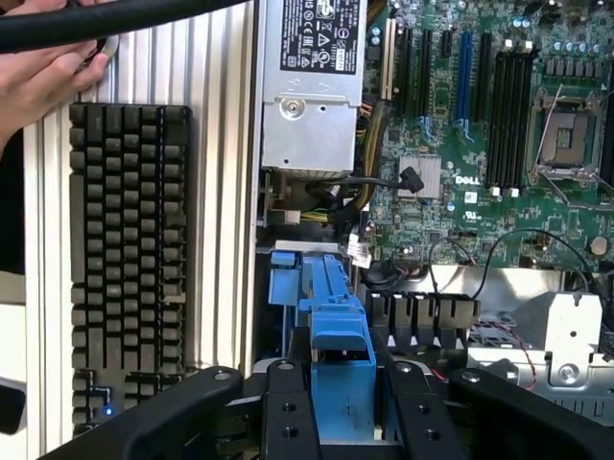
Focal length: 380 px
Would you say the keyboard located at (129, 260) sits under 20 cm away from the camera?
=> no
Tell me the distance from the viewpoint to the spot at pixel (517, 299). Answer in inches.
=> The camera is 17.0 in from the spot at pixel (517, 299).
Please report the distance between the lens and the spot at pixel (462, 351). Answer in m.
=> Around 0.339 m.
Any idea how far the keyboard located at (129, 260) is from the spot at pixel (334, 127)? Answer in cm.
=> About 27.3 cm, straight-line.
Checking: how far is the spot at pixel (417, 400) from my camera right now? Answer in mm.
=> About 91 mm from the camera.
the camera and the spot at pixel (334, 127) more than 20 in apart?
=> no
